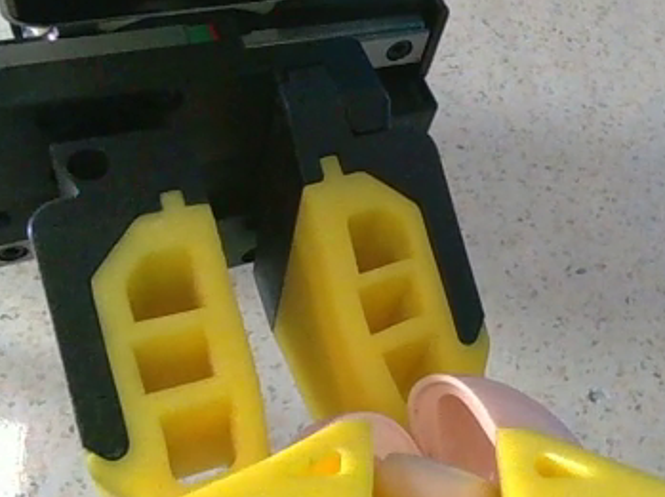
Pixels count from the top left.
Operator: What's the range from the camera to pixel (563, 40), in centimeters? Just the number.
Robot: 44.6
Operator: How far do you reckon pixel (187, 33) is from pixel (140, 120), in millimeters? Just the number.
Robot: 17
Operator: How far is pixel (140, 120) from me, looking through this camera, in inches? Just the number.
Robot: 5.1
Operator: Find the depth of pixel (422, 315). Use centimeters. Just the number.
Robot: 12.5
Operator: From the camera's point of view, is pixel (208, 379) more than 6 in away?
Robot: no
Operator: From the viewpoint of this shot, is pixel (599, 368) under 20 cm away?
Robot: no
